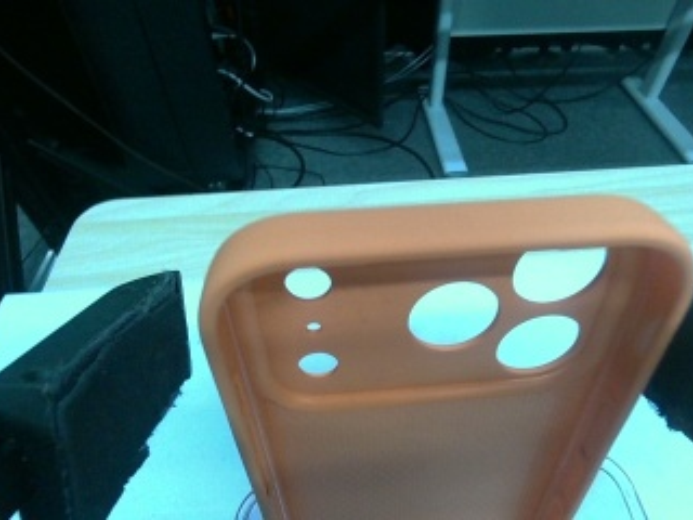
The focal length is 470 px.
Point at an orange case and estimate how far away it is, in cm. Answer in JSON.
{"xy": [429, 434], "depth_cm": 9.5}
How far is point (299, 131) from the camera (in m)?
1.512
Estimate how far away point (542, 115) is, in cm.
155.4
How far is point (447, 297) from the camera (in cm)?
24.8
